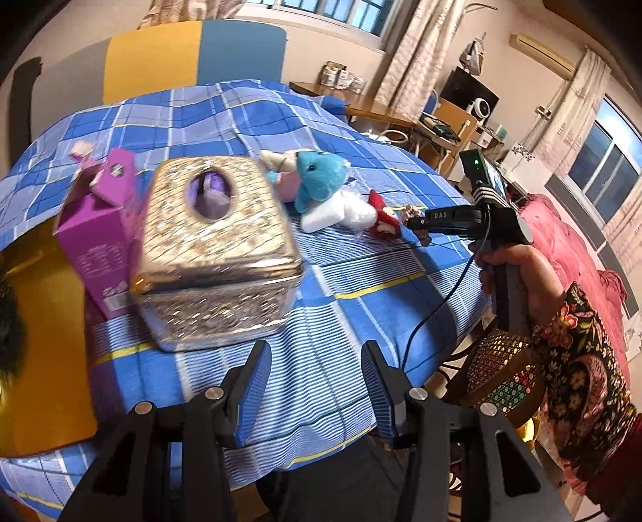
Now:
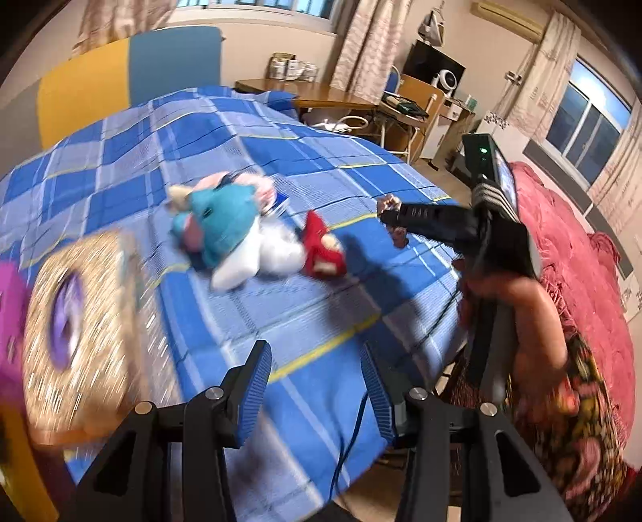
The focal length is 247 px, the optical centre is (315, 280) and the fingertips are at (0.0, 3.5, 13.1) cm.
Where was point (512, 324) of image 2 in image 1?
[520, 278]
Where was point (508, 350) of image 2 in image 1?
[521, 295]
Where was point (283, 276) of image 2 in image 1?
[356, 231]
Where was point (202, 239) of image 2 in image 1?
[297, 190]
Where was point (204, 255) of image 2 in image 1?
[296, 204]
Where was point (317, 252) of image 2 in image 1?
[380, 218]
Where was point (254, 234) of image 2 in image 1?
[338, 195]
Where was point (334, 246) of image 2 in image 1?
[395, 216]
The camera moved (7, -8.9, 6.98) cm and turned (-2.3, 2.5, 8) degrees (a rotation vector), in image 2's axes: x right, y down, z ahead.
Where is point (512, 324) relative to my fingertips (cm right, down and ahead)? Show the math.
Same point in image 1: (520, 278)
Lens distortion: too large to triangulate
Estimated depth ≈ 13.8 cm
Right of the camera ≈ 14.7 cm
Down from the camera ≈ 3.3 cm
From the fingertips = (right, down, depth) - fingertips = (14.7, 3.3, 13.8) - (0.0, 3.5, 13.1) = (14.7, -0.2, 0.7) cm
Between the fingers? no
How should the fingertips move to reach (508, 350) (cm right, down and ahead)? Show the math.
Same point in image 1: (521, 295)
Lens distortion: too large to triangulate
Estimated depth ≈ 13.6 cm
Right of the camera ≈ 14.4 cm
Down from the camera ≈ 5.2 cm
From the fingertips = (right, down, depth) - fingertips = (14.4, 5.2, 13.6) - (0.0, 3.5, 13.1) = (14.4, 1.7, 0.5) cm
Between the fingers? no
